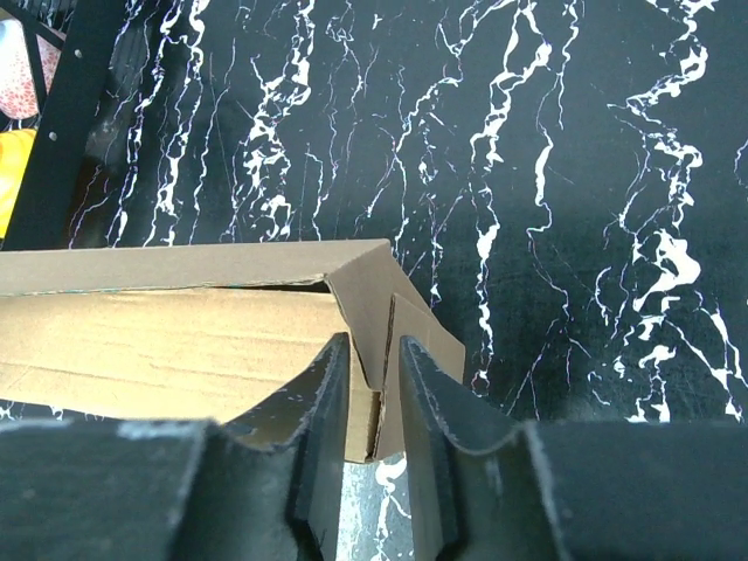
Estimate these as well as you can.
Quick one: lateral offset from the jaws to the box near (74, 345)? Answer: Left: 15.3 cm.
What is the projected distance from the fingertips to the box near (74, 345) along the approach direction? Answer: ~4.5 cm.
